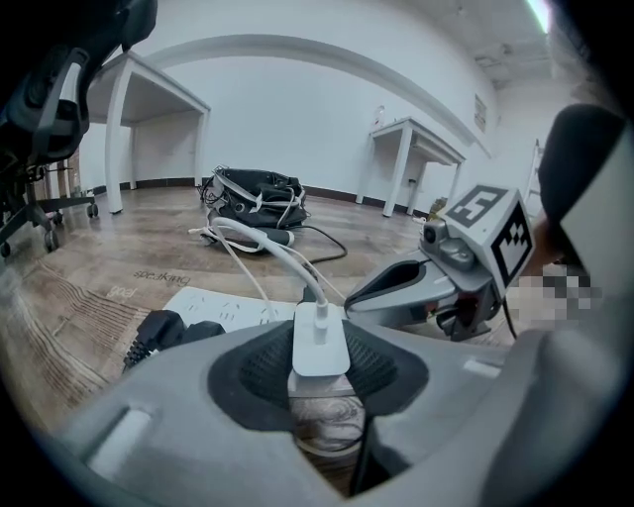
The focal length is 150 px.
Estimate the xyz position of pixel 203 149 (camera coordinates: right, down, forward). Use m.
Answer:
(-1.048, -0.937, 1.031)

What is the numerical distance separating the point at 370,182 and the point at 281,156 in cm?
95.6

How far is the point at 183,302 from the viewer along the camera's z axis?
0.128m

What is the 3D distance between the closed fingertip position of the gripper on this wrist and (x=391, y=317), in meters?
0.063

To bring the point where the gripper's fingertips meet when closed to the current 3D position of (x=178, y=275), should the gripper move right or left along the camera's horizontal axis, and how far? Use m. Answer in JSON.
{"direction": "left", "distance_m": 0.238}

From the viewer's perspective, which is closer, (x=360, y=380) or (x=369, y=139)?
(x=360, y=380)

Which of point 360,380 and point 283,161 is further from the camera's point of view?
point 283,161

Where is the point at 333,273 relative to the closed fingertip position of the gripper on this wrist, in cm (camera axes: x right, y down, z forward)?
(2.4, -0.7, 17.7)

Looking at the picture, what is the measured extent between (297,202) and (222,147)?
1295 mm

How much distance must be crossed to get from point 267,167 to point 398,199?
1522 millimetres

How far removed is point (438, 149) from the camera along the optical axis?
0.921 meters

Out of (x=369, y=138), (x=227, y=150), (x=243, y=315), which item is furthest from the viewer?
(x=369, y=138)

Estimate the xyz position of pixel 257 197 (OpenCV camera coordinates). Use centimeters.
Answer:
(-17.2, -15.1, 40.1)

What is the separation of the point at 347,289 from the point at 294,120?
5.017ft

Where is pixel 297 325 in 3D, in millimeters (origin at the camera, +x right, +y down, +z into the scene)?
(-14, 55, 102)

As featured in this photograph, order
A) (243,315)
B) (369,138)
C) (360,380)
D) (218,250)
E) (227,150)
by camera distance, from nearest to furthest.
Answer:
(360,380) < (243,315) < (218,250) < (227,150) < (369,138)

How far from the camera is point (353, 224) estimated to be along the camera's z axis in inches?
26.51

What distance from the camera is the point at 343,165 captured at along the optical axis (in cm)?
137.6

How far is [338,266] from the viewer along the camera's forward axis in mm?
314

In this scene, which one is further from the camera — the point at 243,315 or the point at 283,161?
the point at 283,161

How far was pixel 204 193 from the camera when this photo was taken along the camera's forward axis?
589 mm

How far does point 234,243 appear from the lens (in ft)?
0.892

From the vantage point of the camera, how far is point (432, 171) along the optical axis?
1550 millimetres

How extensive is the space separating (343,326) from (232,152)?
5.263ft

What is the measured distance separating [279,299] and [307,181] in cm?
140.1

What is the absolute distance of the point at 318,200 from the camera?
1.203 m

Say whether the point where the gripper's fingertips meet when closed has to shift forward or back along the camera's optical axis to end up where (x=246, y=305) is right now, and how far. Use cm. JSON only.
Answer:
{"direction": "forward", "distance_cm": 4.0}
